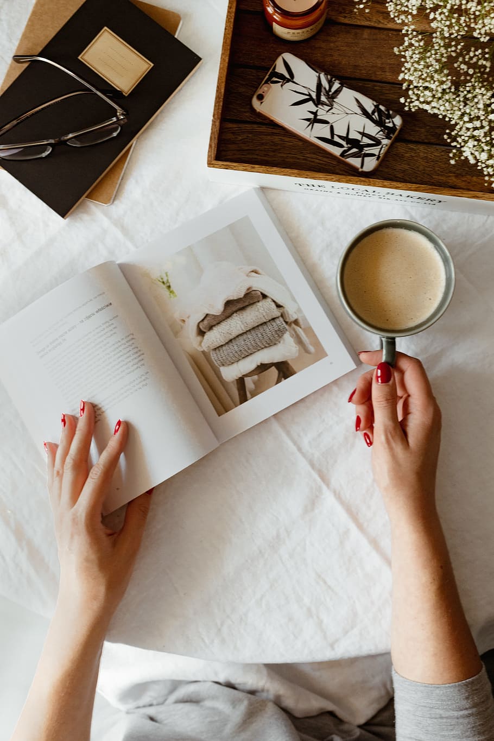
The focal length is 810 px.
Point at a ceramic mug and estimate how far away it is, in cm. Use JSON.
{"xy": [424, 324], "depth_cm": 72.4}
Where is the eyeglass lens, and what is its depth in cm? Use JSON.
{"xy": [95, 136], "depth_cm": 81.0}
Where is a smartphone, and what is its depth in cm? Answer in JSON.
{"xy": [325, 113], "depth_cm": 75.8}
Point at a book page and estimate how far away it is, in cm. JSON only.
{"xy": [238, 314], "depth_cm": 79.7}
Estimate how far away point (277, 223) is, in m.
0.81
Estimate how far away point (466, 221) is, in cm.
79.5
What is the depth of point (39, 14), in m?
0.82
